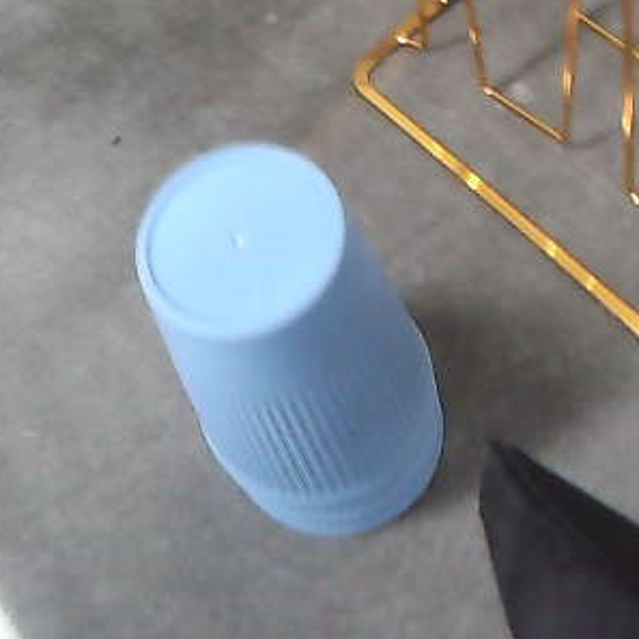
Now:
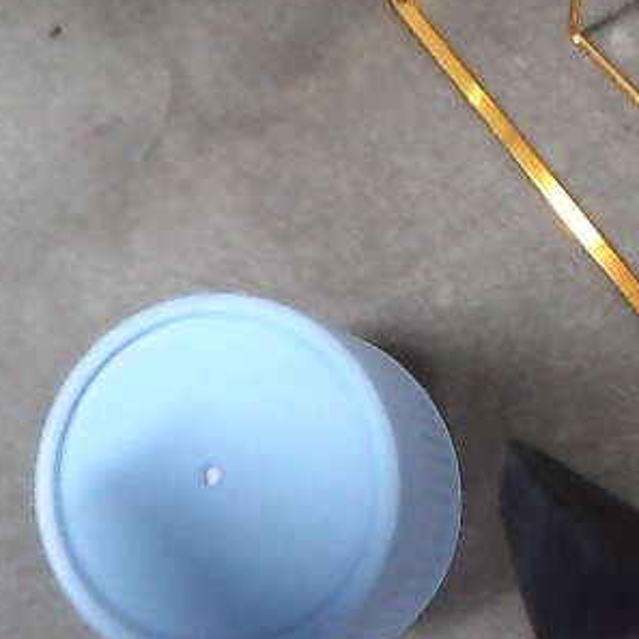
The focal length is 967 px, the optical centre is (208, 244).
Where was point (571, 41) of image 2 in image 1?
[484, 94]
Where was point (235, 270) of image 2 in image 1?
hidden
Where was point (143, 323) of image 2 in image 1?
[191, 179]
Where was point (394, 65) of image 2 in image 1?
[364, 128]
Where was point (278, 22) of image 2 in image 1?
[277, 112]
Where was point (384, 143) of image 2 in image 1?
[362, 179]
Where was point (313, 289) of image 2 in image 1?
hidden
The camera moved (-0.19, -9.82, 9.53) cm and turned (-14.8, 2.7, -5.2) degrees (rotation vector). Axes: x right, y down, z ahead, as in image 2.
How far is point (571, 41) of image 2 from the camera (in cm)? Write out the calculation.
Match in image 1: (484, 94)
Lens distortion: small
Corrected for the turn = (484, 94) rotated by (14.8, -2.7, 5.2) degrees = (479, -148)
Shift in y = -148 - 41 = -189 px
Pixels from centre = -148 - 244 = -392 px
Depth = (focal length * move down - pixels from centre * move ahead) / shift = (967 * (-9.82) - (-392) * 9.53) / (-189) = (-9495.94 - (-3735.76)) / (-189) = -5760.18 / (-189) = 30.5 cm
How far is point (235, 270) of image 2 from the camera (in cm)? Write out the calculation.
Match in image 1: hidden, so can't triangulate
Depth by eye ≈ 31.0 cm
